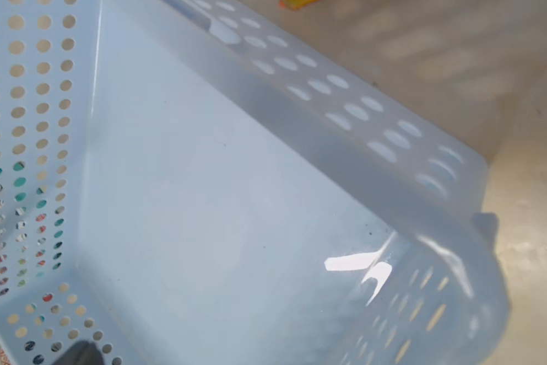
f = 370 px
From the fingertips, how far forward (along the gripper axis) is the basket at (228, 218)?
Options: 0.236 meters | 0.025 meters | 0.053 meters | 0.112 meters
0.112 meters
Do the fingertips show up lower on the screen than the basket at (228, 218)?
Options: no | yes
yes
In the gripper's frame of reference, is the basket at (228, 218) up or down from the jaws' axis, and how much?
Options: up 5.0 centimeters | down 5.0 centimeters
down 5.0 centimeters
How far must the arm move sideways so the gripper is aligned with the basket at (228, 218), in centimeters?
Left 2.0 centimeters
